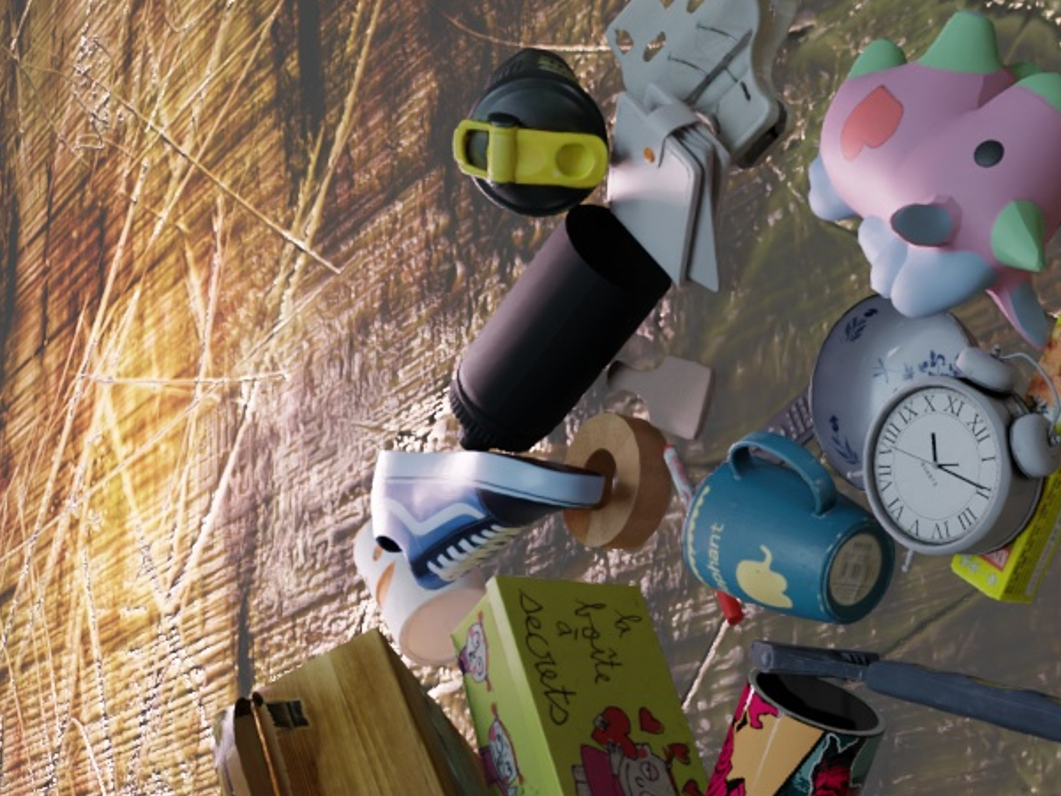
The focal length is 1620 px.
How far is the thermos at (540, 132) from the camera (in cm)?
113.6
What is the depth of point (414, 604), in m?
1.201
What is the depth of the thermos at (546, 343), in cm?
115.4
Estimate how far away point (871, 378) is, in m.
0.873
